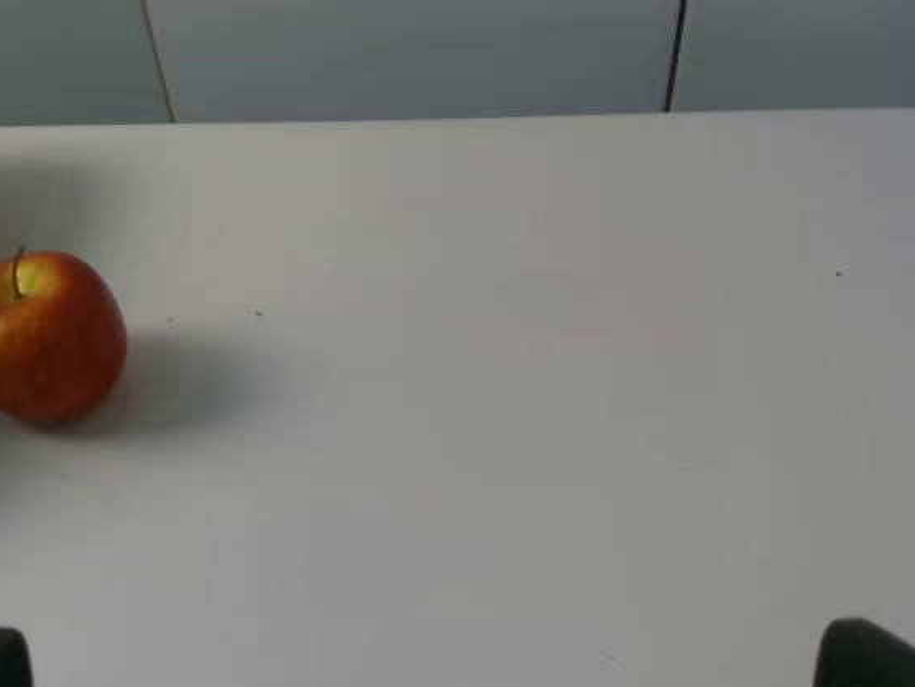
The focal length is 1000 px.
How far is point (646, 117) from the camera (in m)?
0.67
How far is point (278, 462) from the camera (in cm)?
48.2
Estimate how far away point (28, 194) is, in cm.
64.5
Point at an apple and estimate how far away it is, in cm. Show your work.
Pixel: (38, 334)
Endpoints: (2, 262), (80, 418)
Size in pixels = sqrt((80 - 2)^2 + (418 - 262)^2) = 174 px
True size: about 8.4 cm
Depth = focal length * true size / size in pixels = 1000 * 8.4 / 174 = 48.3 cm
